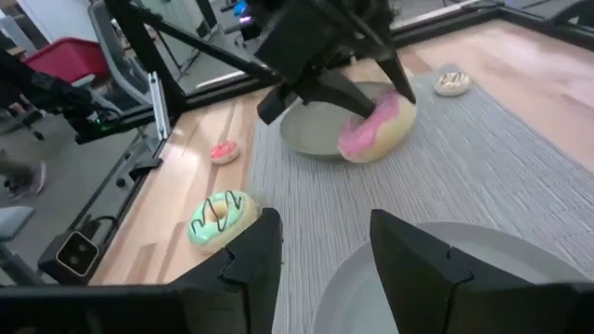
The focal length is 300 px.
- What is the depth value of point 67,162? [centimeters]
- 284.7 cm
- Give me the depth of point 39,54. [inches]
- 64.6 in
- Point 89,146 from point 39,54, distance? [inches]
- 62.7 in
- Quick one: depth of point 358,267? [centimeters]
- 26.0 cm
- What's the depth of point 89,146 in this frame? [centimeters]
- 302.3 cm
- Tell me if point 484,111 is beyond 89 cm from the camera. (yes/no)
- No
